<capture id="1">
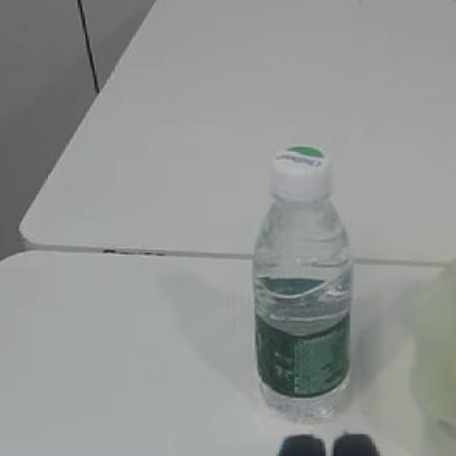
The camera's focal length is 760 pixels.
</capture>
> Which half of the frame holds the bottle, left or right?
right
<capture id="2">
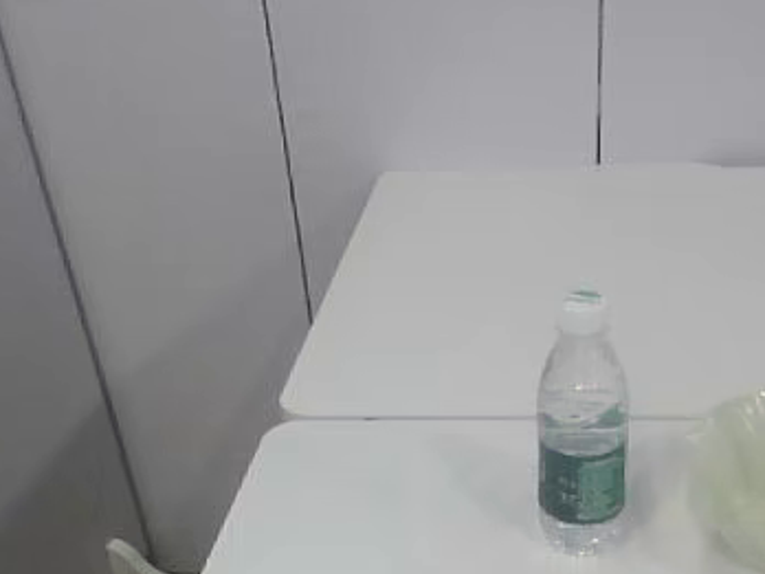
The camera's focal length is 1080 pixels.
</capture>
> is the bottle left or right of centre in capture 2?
right
